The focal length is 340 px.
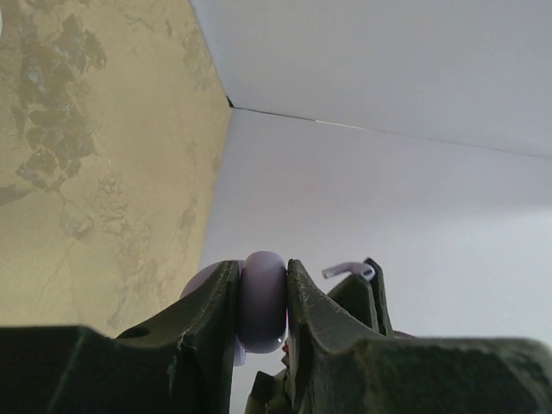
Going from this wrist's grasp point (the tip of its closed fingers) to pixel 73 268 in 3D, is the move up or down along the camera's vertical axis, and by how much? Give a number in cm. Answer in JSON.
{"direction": "down", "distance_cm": 3.3}

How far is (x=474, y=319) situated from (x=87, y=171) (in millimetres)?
890

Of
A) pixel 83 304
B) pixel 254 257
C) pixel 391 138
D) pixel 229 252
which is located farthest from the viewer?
pixel 391 138

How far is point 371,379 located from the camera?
3.5cm

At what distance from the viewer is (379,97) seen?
0.71 m

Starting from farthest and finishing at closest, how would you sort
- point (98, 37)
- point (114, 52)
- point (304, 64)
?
point (304, 64)
point (114, 52)
point (98, 37)

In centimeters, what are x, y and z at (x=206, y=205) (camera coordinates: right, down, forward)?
(-17.1, -1.0, 77.9)

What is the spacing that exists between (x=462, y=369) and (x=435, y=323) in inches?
35.71

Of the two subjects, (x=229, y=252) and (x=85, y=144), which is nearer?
(x=85, y=144)

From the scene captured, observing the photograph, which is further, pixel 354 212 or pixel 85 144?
pixel 354 212

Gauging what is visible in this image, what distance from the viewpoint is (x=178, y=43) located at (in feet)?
1.56

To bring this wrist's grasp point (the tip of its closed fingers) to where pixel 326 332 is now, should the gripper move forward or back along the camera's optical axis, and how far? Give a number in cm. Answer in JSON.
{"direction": "back", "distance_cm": 7.5}

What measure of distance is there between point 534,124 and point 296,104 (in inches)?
20.76

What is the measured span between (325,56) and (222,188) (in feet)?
1.32

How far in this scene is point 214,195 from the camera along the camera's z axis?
0.83 m

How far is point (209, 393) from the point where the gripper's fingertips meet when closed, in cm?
7.5

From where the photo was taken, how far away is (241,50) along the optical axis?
2.074 feet

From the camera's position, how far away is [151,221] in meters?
0.49

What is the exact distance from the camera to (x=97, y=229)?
0.36 m

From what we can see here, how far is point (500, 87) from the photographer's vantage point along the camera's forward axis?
2.007ft

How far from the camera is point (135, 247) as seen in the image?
0.46 m

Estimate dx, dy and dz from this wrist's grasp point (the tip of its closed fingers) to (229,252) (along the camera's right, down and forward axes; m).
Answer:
(-0.116, 0.079, 0.677)

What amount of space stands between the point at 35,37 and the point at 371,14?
43.3 cm

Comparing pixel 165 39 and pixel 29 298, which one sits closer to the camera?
pixel 29 298

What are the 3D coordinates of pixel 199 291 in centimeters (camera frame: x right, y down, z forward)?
(-2.5, 2.5, 10.2)

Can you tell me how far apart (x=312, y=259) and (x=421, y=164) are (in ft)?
1.24

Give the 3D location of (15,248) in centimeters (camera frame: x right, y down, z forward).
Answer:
(-20.4, 3.0, 25.5)
